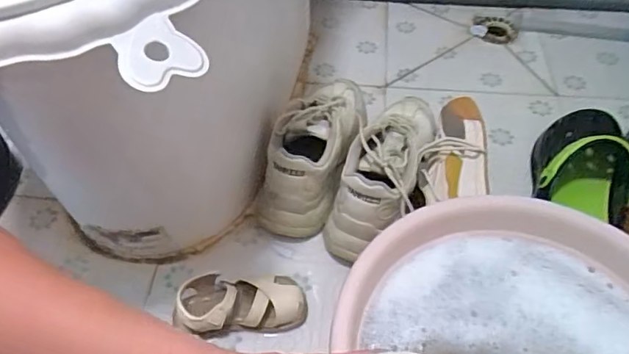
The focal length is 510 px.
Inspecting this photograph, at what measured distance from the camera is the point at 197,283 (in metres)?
0.62

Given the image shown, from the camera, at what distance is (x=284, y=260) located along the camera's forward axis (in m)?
0.68

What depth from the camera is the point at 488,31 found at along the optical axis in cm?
102.7

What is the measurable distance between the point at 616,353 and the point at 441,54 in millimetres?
630

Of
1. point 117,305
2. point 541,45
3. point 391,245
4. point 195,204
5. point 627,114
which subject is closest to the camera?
point 117,305

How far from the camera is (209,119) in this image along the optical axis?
611mm

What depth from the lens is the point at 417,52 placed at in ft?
3.18

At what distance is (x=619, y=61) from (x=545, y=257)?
0.58 m

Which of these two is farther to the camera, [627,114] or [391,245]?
[627,114]

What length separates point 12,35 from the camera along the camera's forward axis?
1.059ft

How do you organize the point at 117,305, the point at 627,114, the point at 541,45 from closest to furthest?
the point at 117,305
the point at 627,114
the point at 541,45

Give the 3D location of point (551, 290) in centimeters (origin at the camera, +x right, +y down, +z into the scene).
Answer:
(24.8, 11.9, 53.2)

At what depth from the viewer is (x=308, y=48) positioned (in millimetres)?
973

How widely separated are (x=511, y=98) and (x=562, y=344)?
0.50 meters

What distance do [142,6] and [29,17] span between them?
7.1cm

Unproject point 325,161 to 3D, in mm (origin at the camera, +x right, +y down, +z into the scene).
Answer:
(15, -21, 665)

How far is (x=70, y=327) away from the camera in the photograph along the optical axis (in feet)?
0.95

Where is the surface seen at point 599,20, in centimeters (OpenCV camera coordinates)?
(56.6, -31.0, 100.7)

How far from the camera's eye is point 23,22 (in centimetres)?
32.3

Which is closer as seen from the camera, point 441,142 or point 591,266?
point 591,266

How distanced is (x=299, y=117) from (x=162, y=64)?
355 millimetres

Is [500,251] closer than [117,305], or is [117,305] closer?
[117,305]

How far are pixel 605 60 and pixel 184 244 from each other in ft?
2.70
